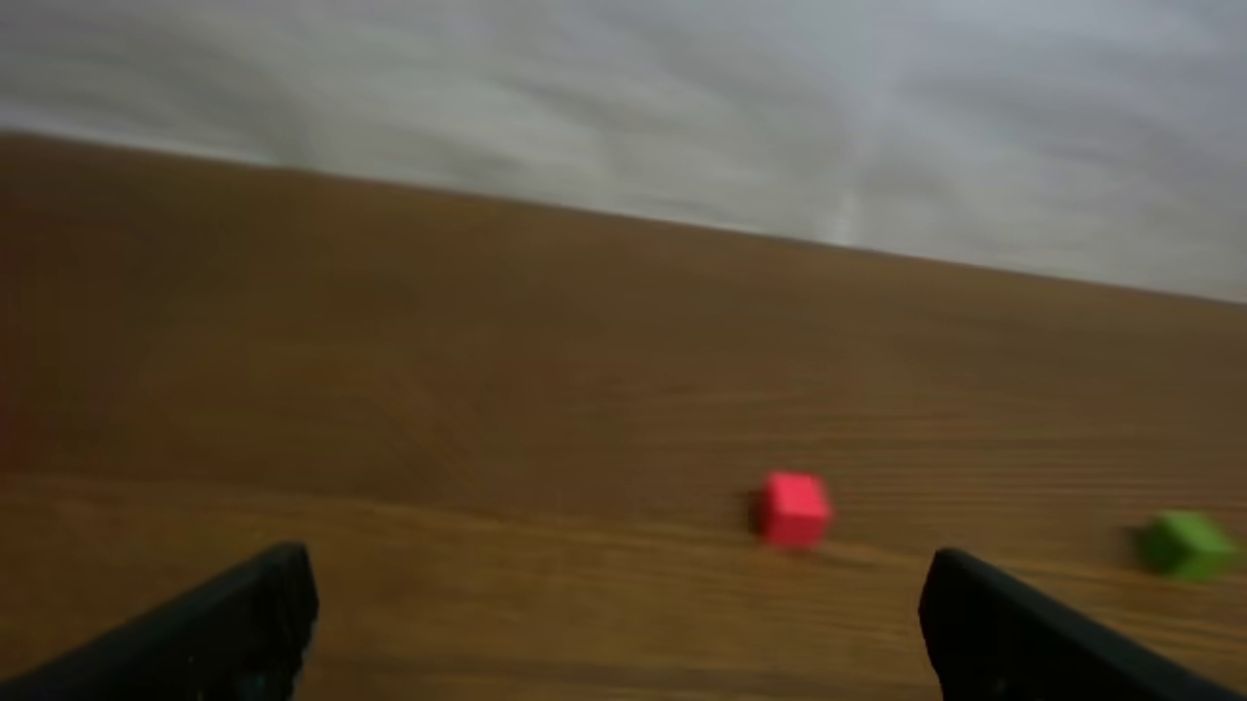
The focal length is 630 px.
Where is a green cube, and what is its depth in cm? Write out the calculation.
Location: (1187, 542)
Edge pixels: (1183, 511), (1183, 579)
Apparent size = 579 - 511 = 68 px
Actual size ≈ 3.7 cm
Distance = focal length × actual size / apparent size = 630 × 3.7 / 68 = 34.3 cm
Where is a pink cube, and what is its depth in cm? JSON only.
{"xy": [793, 509], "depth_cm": 31.3}
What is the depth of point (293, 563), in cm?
9.5
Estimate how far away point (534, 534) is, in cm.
30.8
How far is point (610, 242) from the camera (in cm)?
58.3
